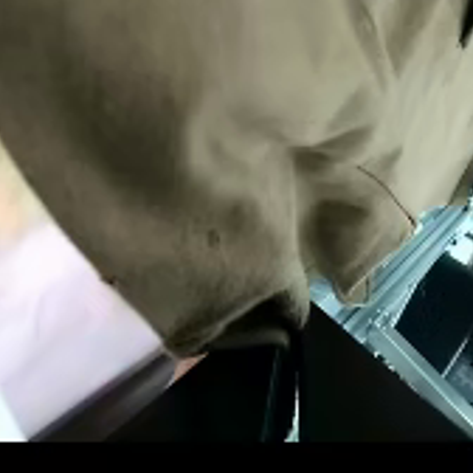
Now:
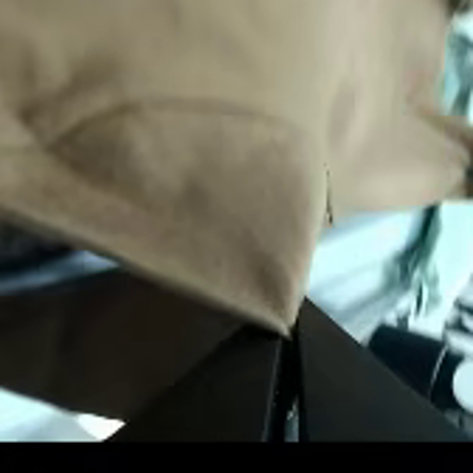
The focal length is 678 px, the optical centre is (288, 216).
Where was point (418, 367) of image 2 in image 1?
[464, 312]
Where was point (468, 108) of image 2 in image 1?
out of view
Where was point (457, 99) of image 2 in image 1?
out of view
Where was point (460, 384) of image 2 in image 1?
out of view
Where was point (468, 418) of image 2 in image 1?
out of view
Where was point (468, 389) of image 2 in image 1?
out of view
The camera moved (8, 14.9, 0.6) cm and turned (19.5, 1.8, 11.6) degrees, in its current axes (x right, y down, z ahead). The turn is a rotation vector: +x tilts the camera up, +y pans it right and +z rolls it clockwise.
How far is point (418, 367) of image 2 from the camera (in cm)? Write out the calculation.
Same point in image 1: (464, 312)
Lens distortion: small
Corrected for the turn = (464, 312) rotated by (-19.5, -1.8, -11.6) degrees = (501, 525)
Parallax in y = 525 − 367 = 158 px
Pixels from centre = 525 − 216 = 309 px
Depth = (focal length × move down − pixels from centre × move ahead) ÷ parallax = (678 × 14.9 − 309 × 0.6) ÷ 158 = (10102.2 − 185.4) ÷ 158 = 9916.8 ÷ 158 = 62.8 cm
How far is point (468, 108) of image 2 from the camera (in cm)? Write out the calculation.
Same point in image 1: out of view, so can't triangulate
Estimated depth ≈ 86.7 cm
